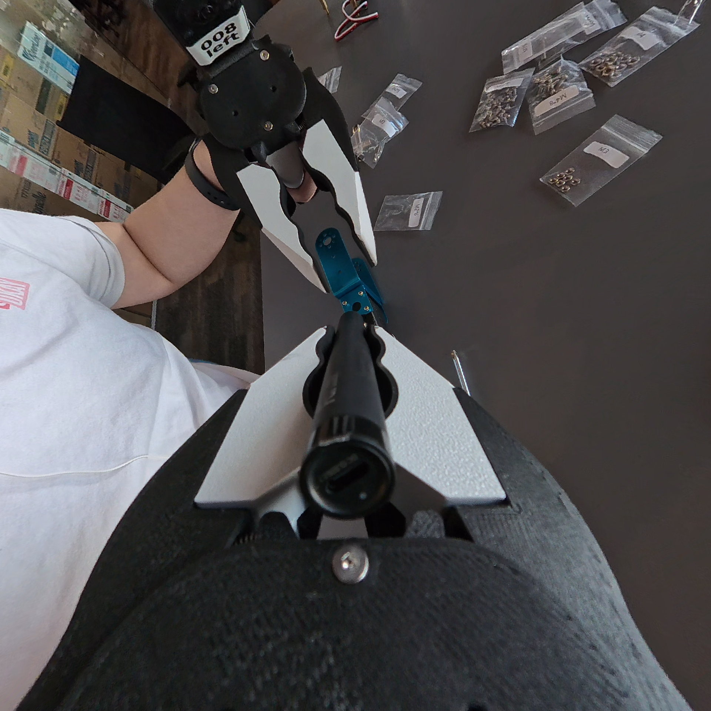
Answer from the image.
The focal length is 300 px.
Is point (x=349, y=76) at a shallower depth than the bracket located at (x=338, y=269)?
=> No.
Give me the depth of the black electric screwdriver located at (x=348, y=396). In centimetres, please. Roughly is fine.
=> 7 cm.
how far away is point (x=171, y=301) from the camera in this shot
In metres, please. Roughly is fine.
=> The depth is 2.40 m.
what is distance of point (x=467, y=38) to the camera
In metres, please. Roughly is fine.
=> Around 0.31 m.
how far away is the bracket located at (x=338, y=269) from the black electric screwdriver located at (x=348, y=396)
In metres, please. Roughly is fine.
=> About 0.20 m, straight-line.
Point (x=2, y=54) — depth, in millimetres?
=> Maybe 2012 mm.
